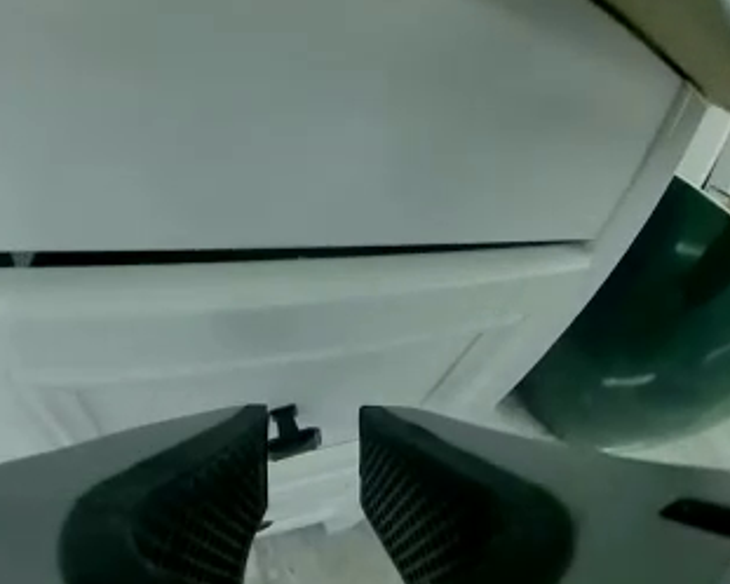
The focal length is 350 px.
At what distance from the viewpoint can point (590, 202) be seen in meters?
0.145

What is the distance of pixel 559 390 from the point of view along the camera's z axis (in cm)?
85.2

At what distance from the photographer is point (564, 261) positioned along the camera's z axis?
0.171m

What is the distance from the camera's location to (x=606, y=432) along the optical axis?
754mm

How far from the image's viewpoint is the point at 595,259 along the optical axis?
0.180 meters
